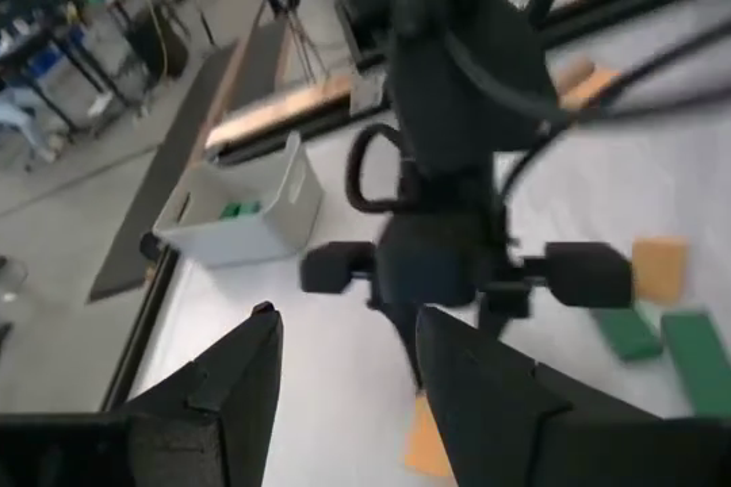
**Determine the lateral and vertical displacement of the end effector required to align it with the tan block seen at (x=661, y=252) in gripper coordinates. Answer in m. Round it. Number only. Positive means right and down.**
[0.24, 0.05]

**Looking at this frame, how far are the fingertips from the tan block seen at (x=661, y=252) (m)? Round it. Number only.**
0.32

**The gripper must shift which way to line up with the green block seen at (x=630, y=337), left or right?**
right

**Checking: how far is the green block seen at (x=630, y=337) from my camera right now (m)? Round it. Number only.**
0.29

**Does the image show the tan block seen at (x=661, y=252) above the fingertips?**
yes

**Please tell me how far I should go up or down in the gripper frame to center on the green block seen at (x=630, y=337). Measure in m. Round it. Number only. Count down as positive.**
0.10

